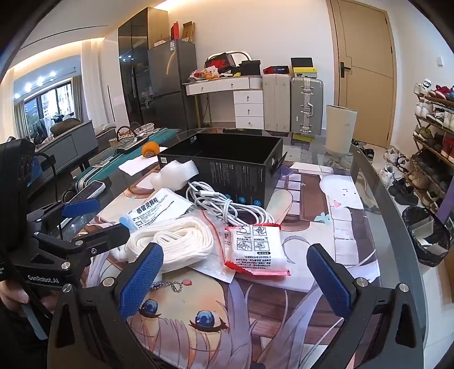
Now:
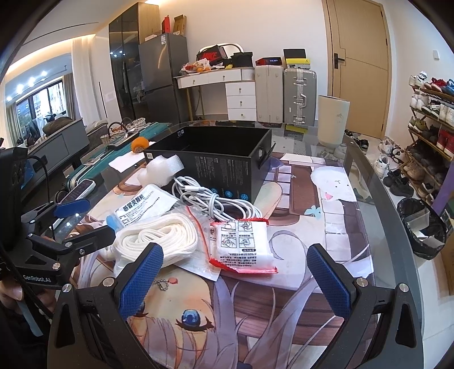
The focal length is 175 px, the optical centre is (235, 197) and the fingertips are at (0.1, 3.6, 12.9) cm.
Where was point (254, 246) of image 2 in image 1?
[269, 249]
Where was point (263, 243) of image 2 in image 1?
[277, 247]
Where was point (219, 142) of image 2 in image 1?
[233, 149]
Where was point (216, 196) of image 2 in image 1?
[230, 201]
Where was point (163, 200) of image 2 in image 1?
[177, 204]
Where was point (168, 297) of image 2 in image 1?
[182, 298]
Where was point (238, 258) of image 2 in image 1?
[253, 261]
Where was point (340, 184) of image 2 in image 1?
[347, 192]
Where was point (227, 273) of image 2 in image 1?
[241, 275]
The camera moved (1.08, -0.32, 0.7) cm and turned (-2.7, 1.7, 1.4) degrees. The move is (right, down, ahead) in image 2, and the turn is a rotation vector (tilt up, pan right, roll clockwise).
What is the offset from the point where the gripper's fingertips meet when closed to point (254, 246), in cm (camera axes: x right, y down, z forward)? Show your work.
Match in image 1: (269, 249)
Lens distortion: too large to triangulate
Depth by eye ≈ 15.3 cm
Right of the camera ≈ 1.8 cm
Down from the camera ≈ 4.5 cm
From the fingertips = (right, down, depth) − fingertips = (1.8, 4.5, 15.3) − (0.1, 3.6, 12.9) = (1.7, 0.9, 2.4) cm
Between the fingers? no
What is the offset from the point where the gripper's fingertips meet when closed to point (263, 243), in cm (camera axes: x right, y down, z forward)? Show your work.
Match in image 1: (277, 247)
Lens distortion: small
Corrected for the turn = (277, 247) rotated by (2.7, -1.7, -1.4) degrees = (272, 237)
Disparity in x = 272 − 263 = 9 px, too small to triangulate
Depth by eye ≈ 15.6 cm
Right of the camera ≈ 2.6 cm
Down from the camera ≈ 4.3 cm
From the fingertips = (right, down, depth) − fingertips = (2.6, 4.3, 15.6) − (0.1, 3.6, 12.9) = (2.5, 0.7, 2.7) cm
Between the fingers? no
